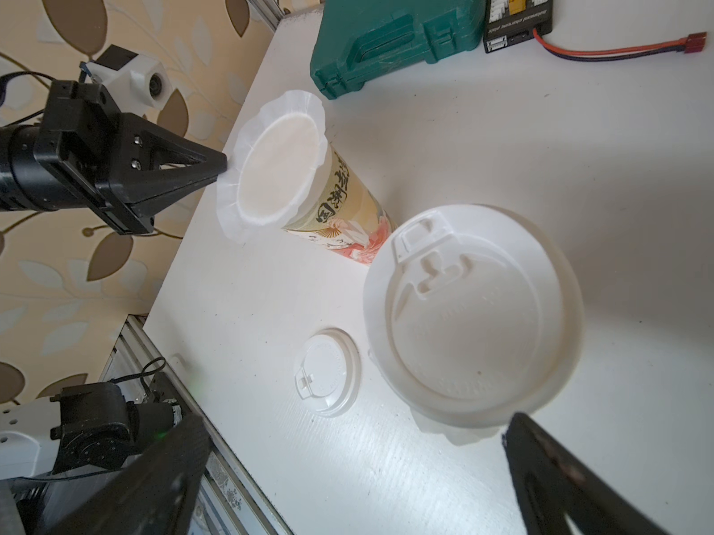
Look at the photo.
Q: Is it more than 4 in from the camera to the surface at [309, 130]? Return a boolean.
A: true
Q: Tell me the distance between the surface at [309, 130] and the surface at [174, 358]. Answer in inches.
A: 19.5 in
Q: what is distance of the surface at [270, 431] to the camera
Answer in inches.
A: 14.8 in
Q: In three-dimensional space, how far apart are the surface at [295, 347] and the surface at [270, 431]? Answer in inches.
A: 4.0 in
